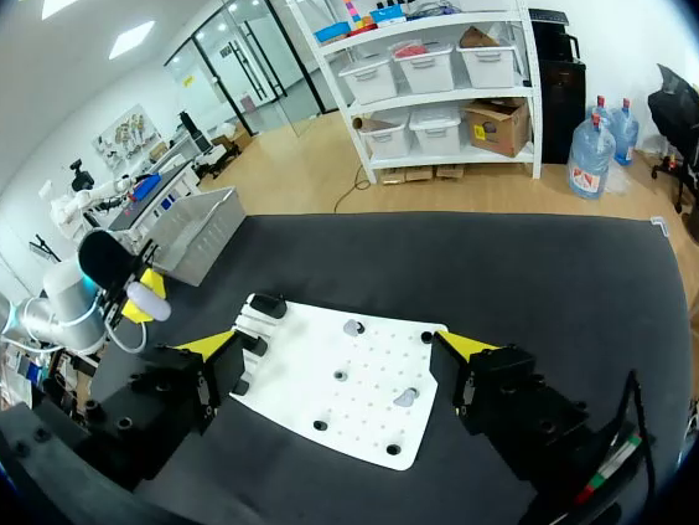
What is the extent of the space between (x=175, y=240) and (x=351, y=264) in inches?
24.70

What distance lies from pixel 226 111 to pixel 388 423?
4.826 meters

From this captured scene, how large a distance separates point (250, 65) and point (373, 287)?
4115 mm

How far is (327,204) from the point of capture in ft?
6.030

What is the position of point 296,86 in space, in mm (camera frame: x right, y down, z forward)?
(-734, -2442, 3007)

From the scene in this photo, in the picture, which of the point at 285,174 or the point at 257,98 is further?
the point at 257,98

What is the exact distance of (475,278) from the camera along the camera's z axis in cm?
28.6

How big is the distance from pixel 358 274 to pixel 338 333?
3.53 inches

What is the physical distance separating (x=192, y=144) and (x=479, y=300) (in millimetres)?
4284

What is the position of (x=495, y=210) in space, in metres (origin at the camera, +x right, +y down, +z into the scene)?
(0.800, -0.273, 1.262)

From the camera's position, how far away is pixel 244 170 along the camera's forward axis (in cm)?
293.5

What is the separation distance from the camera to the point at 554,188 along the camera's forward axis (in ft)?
3.800

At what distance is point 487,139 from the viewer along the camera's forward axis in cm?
125.5

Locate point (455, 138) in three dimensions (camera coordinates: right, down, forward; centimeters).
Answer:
(62.1, -71.0, 131.3)

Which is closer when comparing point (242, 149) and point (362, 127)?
point (362, 127)

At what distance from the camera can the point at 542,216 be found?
11.42 inches

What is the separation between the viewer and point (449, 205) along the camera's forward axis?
1414 mm

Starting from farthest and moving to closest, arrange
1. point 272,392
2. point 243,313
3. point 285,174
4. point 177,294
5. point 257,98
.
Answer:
point 257,98 > point 285,174 > point 177,294 > point 243,313 > point 272,392

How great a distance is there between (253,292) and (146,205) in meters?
1.337

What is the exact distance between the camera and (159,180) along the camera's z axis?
4.937 feet

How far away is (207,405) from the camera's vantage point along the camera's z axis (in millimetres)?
68

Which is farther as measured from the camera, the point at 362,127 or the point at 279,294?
the point at 362,127

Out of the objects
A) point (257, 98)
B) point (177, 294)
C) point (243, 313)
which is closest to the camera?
point (243, 313)
